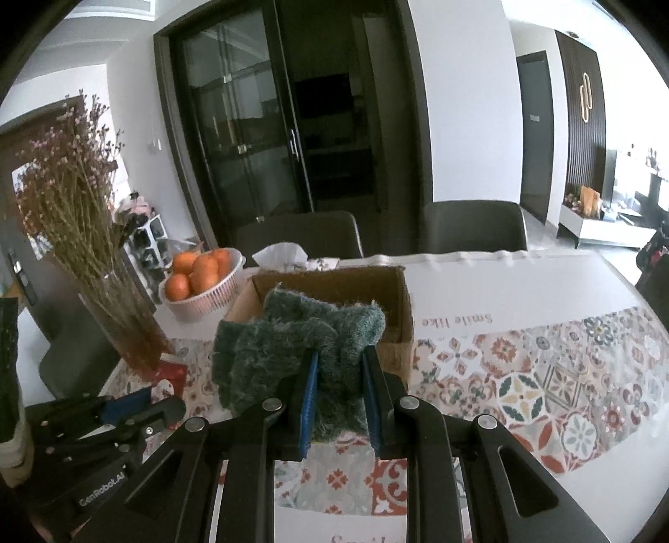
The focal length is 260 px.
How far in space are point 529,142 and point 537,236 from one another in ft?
4.04

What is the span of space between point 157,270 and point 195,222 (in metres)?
0.51

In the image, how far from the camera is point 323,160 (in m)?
1.46

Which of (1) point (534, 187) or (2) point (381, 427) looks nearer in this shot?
(2) point (381, 427)

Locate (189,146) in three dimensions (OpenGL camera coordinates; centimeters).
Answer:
(-99.9, 94.8, -132.5)

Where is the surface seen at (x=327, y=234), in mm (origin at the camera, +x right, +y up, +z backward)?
(-30, 147, -697)

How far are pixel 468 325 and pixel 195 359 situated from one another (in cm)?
55.2

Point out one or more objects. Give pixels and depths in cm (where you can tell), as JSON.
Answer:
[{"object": "dark green knitted cloth", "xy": [293, 343], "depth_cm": 13.3}, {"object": "box", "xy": [402, 301]}, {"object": "patterned table runner", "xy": [544, 376], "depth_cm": 30.8}]

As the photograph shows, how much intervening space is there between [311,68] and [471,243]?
1355 millimetres

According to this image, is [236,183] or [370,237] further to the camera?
[370,237]

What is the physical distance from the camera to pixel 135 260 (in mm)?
1554

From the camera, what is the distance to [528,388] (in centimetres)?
30.3

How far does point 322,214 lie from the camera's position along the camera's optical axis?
0.70m

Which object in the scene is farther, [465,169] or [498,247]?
[465,169]

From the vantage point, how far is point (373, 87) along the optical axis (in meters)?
1.18

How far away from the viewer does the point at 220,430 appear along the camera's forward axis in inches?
2.66

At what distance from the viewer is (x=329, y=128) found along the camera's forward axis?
4.403 ft

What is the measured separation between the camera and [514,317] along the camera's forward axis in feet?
1.40
